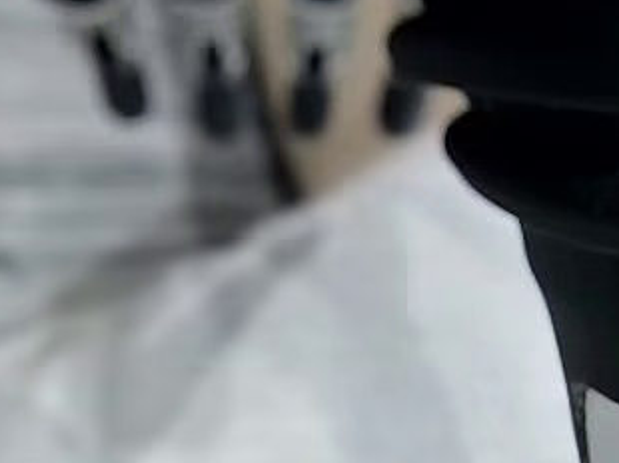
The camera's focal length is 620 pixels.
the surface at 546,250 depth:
8.8 centimetres
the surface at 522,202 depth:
7.6 centimetres
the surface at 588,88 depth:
6.3 centimetres
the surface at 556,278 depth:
8.9 centimetres
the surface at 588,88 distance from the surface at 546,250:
3.1 centimetres
